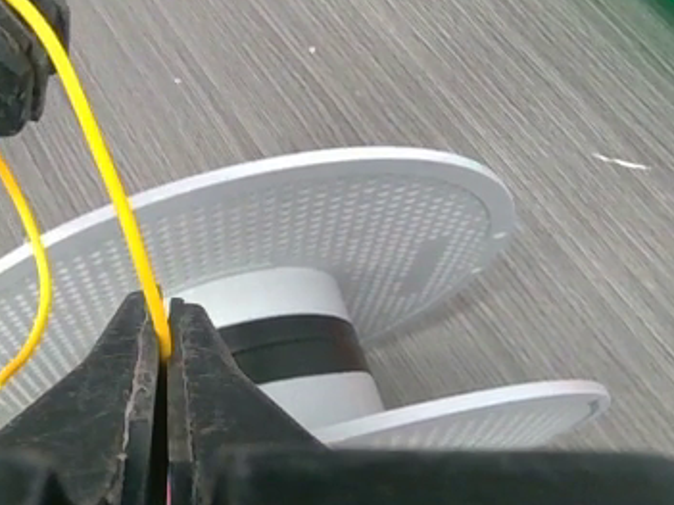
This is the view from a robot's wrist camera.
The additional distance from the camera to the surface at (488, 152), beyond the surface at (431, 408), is 24.3 centimetres.
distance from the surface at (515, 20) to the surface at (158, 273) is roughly 29.9 centimetres
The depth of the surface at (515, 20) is 45.1 centimetres.
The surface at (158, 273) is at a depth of 21.8 centimetres.
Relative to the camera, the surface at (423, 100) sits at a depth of 43.1 centimetres.
